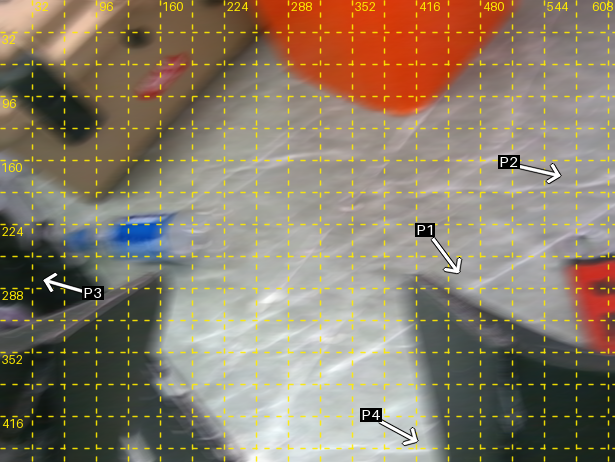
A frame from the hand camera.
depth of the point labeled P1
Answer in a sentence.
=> I'd say 0.384 m.
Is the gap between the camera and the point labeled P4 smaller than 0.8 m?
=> Yep
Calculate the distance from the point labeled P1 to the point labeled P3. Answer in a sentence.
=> I'd say 0.453 m.
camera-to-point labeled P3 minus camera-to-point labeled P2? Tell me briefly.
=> Roughly 0.081 m.
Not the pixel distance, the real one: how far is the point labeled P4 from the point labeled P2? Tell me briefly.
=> Somewhere around 0.275 m.
